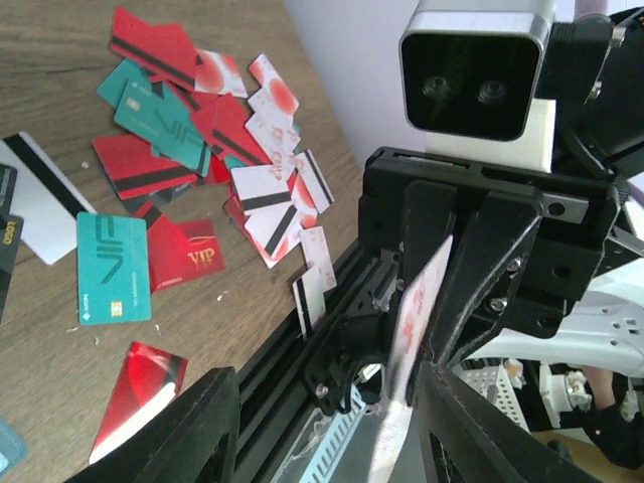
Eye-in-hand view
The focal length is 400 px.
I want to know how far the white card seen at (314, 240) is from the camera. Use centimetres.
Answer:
Roughly 52.8 centimetres.
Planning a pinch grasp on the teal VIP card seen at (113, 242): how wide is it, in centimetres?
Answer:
roughly 5.3 centimetres
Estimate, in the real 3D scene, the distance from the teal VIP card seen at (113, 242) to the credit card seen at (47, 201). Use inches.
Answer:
It's about 2.1 inches.
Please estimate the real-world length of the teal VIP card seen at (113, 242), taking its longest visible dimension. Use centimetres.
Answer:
8.6 centimetres.
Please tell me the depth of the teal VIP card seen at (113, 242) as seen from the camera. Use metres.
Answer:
About 0.314 metres from the camera.
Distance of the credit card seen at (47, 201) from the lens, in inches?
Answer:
About 11.1 inches.
